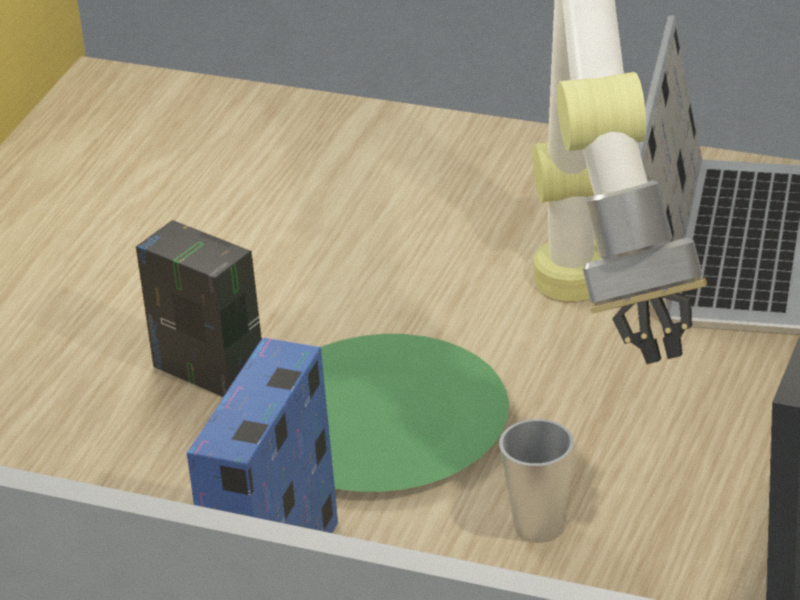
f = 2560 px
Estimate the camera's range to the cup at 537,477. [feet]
Looks like 7.7 ft.
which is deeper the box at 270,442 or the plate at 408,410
The plate is the farther one.
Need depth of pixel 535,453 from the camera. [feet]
About 7.9 ft.
